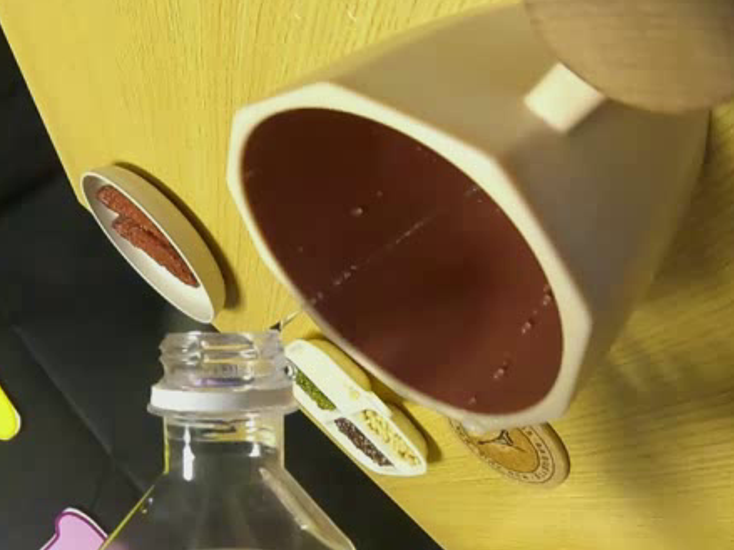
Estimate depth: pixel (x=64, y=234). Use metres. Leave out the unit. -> 0.872
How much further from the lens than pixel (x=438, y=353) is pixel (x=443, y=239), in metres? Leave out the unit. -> 0.021
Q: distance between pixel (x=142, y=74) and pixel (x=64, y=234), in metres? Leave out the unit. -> 0.655
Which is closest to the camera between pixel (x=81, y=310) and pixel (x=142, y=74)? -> pixel (x=142, y=74)
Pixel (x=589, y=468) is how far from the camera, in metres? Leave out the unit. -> 0.298
